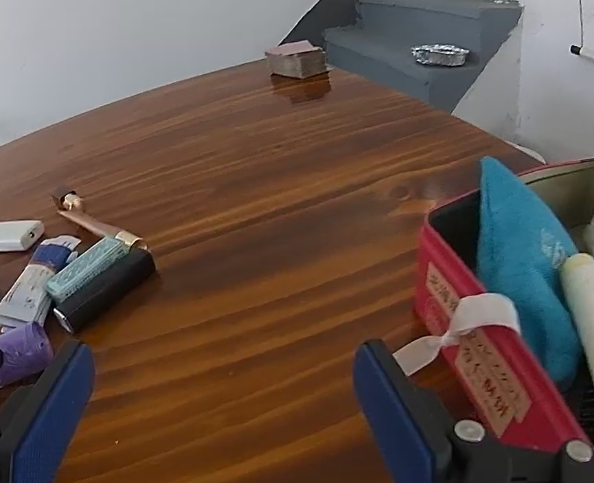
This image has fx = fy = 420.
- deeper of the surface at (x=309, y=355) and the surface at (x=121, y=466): The surface at (x=309, y=355)
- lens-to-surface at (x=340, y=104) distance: 21 inches
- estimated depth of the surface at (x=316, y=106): 22 inches
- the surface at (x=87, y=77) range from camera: 65 inches
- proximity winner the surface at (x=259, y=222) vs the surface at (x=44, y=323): The surface at (x=44, y=323)
